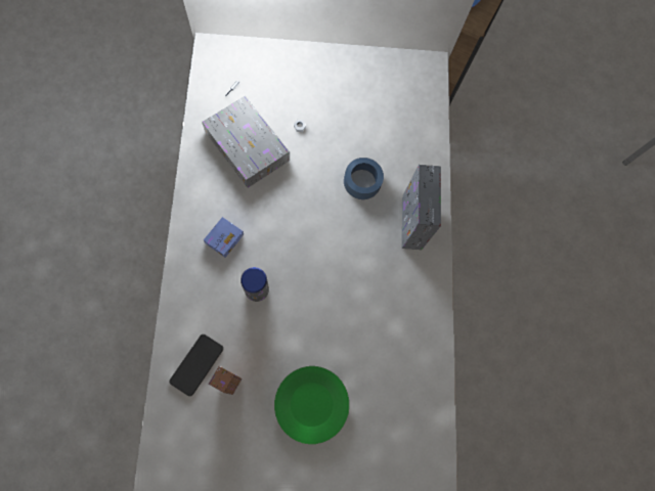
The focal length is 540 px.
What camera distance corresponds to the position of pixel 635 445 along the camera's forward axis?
7.320 feet

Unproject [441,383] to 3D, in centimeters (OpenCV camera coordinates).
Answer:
(29.8, 36.0, 141.7)

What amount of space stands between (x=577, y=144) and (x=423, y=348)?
1695 mm

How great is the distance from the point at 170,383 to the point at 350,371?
459mm

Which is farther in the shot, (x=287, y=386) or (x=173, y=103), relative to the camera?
(x=173, y=103)

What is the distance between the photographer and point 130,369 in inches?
86.65

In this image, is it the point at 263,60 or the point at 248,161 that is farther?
the point at 263,60

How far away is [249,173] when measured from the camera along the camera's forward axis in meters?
1.492

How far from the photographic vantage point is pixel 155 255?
7.685ft

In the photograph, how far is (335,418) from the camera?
136.7 centimetres

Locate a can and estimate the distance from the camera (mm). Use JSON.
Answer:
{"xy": [255, 283], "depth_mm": 1340}

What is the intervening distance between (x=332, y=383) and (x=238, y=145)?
27.29 inches

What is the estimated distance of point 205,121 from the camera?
1530mm

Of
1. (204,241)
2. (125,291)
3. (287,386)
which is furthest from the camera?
(125,291)

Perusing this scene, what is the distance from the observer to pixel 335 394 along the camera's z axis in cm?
138.6

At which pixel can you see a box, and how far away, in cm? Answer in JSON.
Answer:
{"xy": [223, 236], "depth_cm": 146.5}

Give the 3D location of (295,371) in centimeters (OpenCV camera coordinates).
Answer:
(-8.2, 32.3, 138.7)

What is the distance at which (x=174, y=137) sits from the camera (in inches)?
98.66

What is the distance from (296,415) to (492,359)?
121.3 cm
